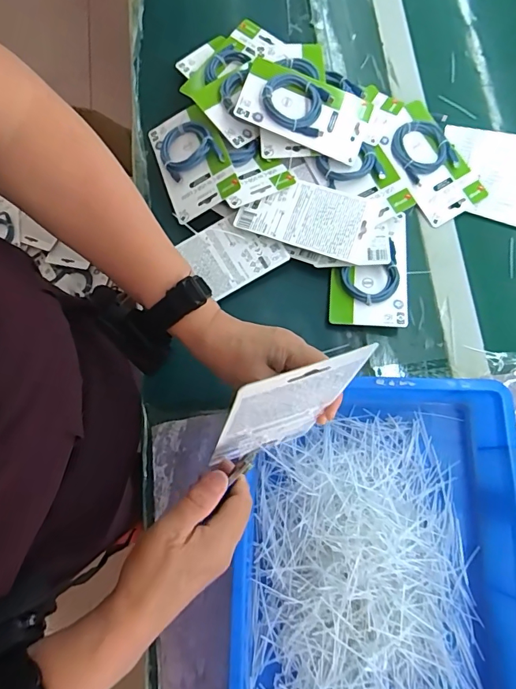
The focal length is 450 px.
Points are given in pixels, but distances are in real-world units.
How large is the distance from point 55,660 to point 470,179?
71.3cm

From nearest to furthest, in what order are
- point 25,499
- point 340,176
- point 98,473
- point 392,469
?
point 25,499, point 98,473, point 392,469, point 340,176

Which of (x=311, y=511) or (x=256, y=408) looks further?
(x=311, y=511)

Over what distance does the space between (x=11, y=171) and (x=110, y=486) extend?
0.964 feet

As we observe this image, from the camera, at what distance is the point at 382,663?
18.17 inches

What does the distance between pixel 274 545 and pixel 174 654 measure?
0.156 m

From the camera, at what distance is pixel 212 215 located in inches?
24.35

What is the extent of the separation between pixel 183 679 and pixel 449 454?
0.385 m

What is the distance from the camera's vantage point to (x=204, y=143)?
623mm

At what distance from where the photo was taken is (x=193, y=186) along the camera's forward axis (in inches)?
24.34

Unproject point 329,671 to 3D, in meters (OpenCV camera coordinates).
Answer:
(0.073, 0.334, 0.458)

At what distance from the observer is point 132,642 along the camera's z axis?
0.291 m

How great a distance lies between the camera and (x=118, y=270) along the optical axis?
35.9 cm

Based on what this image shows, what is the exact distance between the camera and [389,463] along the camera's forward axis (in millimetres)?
519

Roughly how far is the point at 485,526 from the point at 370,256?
34.6 cm

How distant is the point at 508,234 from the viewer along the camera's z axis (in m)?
0.636

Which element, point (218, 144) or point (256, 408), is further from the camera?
point (218, 144)

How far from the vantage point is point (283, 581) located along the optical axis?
480 mm

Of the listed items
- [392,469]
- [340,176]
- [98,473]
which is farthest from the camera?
[340,176]

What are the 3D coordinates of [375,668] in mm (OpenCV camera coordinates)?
(121, 333, 460)

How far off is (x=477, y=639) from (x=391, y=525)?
0.488 ft

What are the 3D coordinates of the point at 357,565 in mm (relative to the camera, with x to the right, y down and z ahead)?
(104, 231, 468)

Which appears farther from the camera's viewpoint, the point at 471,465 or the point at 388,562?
the point at 471,465
